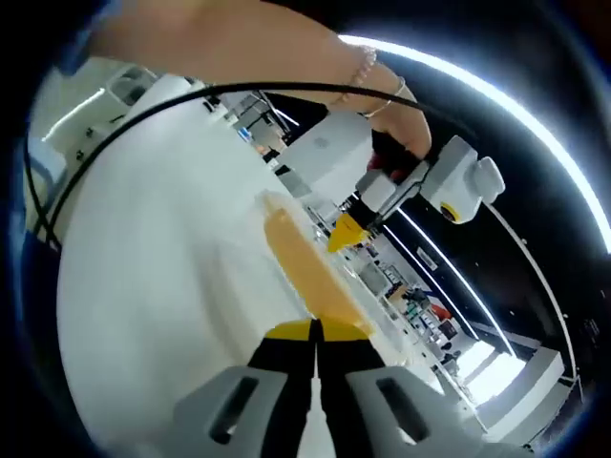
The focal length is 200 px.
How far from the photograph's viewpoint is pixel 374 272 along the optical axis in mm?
2228

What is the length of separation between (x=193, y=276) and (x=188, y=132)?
1.549 feet

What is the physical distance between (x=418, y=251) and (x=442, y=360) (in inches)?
109.36

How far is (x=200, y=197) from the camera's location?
0.886 feet

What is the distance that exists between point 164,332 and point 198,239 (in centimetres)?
12.6

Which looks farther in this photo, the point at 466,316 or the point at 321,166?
the point at 466,316

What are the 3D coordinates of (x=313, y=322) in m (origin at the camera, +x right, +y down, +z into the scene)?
(-0.002, 0.050, 0.102)

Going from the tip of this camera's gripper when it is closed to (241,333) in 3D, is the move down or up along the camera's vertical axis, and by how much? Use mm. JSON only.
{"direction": "down", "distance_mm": 36}

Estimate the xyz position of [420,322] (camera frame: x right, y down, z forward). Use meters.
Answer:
(2.640, 2.322, 4.236)

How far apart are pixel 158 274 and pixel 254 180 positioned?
691 millimetres

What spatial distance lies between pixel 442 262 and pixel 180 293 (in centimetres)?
533.9

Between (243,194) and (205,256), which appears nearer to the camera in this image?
(205,256)

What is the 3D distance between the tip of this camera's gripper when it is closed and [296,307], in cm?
17.7

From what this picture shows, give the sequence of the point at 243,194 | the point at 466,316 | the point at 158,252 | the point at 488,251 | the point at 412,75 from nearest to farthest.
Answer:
the point at 158,252 < the point at 243,194 < the point at 412,75 < the point at 488,251 < the point at 466,316

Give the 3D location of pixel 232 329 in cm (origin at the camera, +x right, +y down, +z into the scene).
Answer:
(-7.3, 8.5, 14.9)

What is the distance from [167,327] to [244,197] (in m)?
0.416

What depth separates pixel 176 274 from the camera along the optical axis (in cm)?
13.6

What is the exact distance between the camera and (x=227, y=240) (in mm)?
258

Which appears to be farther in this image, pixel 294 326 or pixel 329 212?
pixel 329 212

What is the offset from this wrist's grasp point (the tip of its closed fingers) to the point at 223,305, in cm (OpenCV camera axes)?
(-9.7, 1.3, 3.5)

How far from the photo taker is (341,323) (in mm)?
100

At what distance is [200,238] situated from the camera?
0.673 feet

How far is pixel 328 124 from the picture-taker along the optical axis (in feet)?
11.045

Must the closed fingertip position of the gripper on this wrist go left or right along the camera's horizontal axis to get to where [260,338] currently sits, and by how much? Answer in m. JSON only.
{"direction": "left", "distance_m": 0.066}

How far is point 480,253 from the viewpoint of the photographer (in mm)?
2872

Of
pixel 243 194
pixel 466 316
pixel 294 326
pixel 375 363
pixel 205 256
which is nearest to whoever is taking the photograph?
pixel 375 363

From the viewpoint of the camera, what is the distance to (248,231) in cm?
35.0
